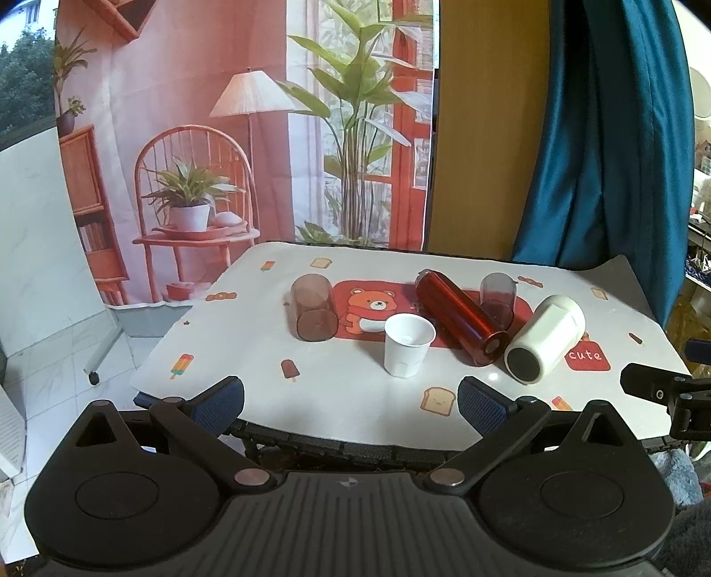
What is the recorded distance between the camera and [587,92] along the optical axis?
0.444 m

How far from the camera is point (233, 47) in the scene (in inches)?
25.35

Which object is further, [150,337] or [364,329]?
[150,337]

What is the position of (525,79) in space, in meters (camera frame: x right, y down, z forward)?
(0.392, -0.490, 0.538)

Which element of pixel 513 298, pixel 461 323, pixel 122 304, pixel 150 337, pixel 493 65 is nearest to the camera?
pixel 461 323

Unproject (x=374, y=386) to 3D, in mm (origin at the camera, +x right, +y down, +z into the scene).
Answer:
(32, 113, 422)

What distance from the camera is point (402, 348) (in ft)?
1.295

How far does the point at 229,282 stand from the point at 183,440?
2.007ft

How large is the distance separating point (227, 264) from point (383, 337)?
0.691 meters

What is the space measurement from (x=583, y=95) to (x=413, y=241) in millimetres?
646

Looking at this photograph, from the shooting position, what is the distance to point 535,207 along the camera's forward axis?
2.109 ft

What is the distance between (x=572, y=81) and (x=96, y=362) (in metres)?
1.761

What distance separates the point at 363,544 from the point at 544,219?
78.6 cm

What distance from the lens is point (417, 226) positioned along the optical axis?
0.954m

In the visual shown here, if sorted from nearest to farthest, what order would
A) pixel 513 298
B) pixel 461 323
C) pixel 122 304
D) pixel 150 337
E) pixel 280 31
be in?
pixel 461 323, pixel 513 298, pixel 280 31, pixel 122 304, pixel 150 337

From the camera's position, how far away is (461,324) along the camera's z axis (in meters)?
0.466

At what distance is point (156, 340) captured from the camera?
3.937 ft

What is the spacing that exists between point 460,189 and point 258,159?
1.825ft

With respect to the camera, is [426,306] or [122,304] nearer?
[426,306]

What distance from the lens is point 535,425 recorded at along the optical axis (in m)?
0.077

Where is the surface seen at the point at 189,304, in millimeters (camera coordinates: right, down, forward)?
(-574, 17, 1096)

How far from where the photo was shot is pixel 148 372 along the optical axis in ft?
1.375

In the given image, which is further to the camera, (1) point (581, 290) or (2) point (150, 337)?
(2) point (150, 337)
